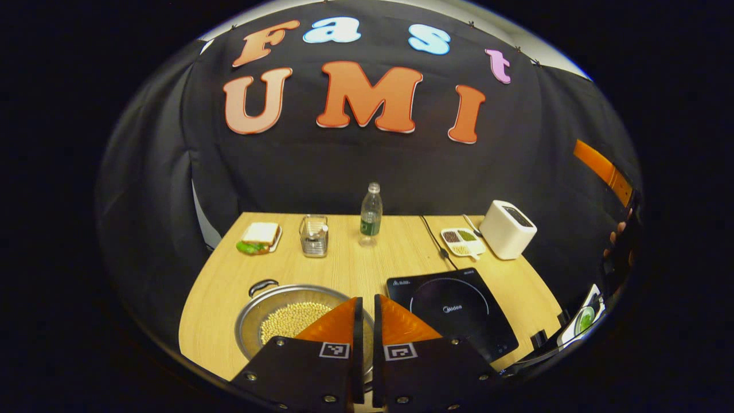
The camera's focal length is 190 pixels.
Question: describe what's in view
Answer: A two-jaw gripper with orange fingers is over a wooden table holding a metal pan of yellowish beans or grains, an induction cooktop, a bottle, a toaster-like appliance and some food items, with a black curtain and big colored letters behind.

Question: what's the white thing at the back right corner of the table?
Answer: a white toaster

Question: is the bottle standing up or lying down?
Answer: It's standing upright.

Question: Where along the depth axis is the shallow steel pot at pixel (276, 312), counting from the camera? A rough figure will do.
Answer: around 270 millimeters

